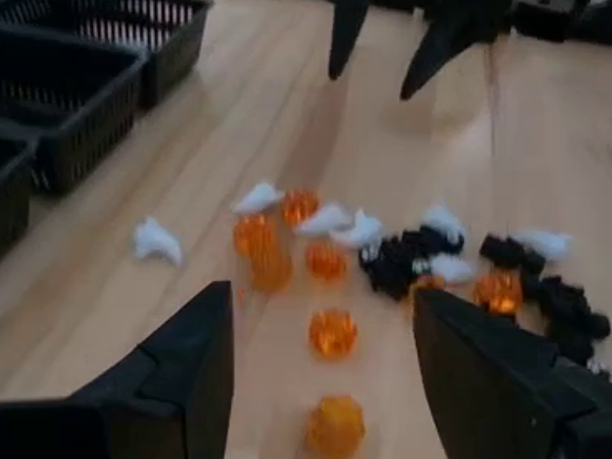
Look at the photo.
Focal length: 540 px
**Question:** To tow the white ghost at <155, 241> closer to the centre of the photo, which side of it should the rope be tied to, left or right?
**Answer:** right

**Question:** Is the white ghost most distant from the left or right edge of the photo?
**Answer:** right

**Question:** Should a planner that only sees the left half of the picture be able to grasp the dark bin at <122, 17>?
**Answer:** yes

